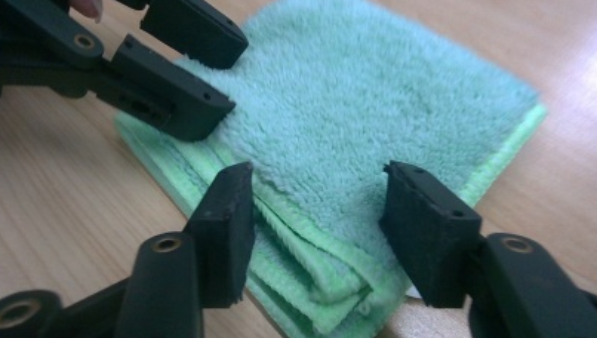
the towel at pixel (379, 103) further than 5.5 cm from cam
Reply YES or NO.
YES
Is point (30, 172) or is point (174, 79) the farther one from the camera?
Point (30, 172)
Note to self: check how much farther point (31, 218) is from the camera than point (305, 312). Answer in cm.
3.3 cm
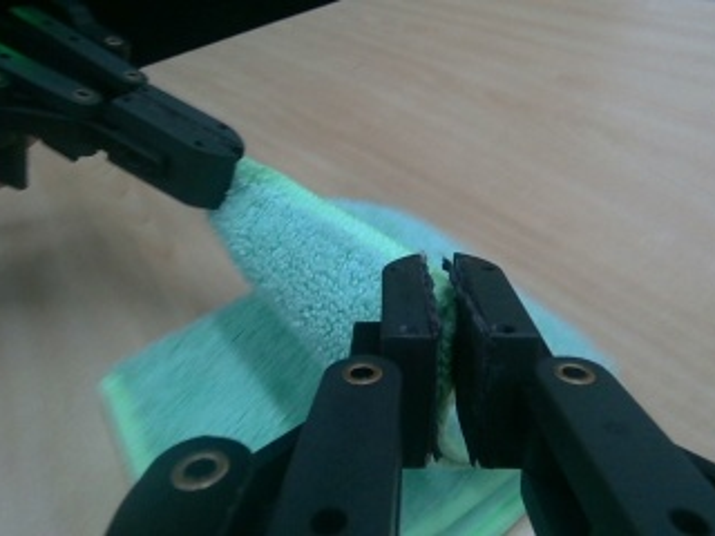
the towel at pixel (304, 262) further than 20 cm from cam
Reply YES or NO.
NO
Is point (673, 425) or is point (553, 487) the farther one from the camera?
Point (673, 425)
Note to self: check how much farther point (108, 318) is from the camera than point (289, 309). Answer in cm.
9.4 cm
